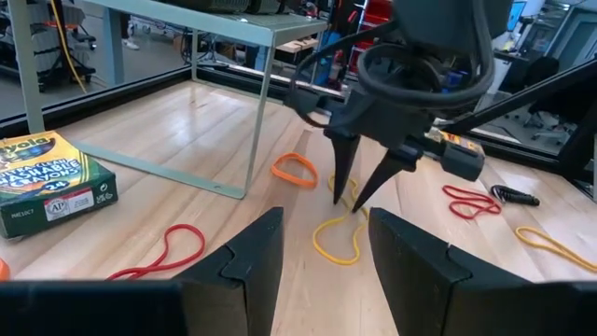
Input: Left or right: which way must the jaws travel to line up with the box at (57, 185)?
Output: left
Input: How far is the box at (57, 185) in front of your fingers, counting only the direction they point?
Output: approximately 0.102 m
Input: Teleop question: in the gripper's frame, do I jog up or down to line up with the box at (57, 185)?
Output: down
